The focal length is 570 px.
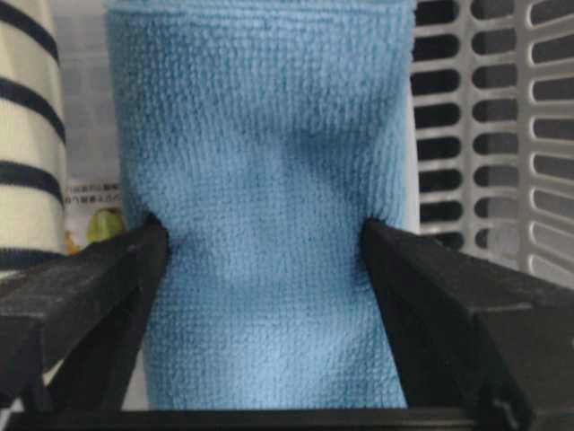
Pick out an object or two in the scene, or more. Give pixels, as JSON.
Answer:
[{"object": "blue cloth", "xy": [265, 225]}, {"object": "printed label", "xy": [89, 201]}]

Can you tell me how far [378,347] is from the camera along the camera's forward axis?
6.41 inches
